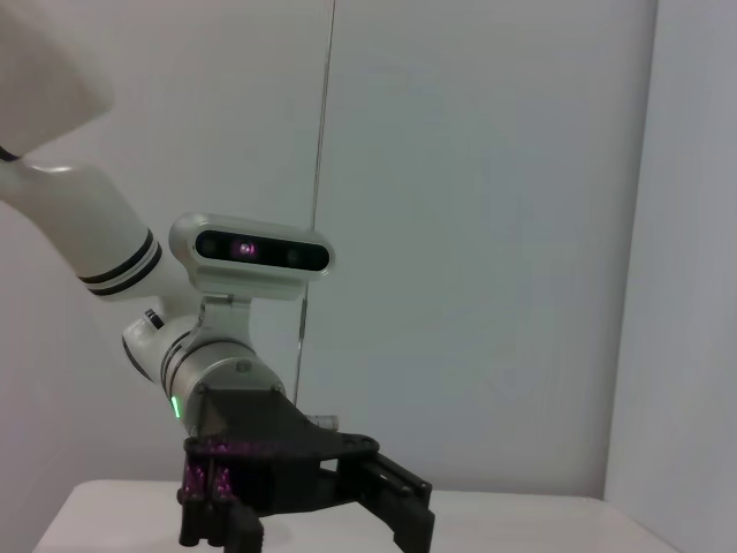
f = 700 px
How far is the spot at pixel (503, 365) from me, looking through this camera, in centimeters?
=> 81.0 centimeters
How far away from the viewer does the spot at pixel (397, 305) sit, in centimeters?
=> 79.1 centimeters
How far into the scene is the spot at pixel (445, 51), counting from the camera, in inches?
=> 30.5 inches
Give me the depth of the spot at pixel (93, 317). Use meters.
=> 0.756 meters
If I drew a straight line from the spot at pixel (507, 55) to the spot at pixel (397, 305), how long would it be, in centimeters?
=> 30.5 centimeters
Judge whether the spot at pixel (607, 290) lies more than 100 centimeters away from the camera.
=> no
